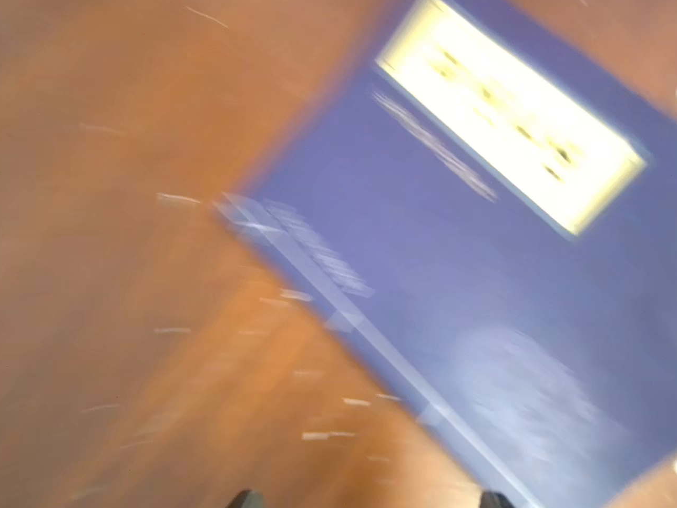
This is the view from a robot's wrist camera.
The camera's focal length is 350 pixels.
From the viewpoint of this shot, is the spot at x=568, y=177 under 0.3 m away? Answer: yes
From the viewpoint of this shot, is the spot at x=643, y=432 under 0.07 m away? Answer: no
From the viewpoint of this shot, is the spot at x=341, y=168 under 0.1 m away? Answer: no
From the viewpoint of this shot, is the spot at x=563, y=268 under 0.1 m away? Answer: no
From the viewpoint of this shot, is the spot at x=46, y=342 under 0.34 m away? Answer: yes
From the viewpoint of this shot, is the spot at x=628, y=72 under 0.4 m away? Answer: yes
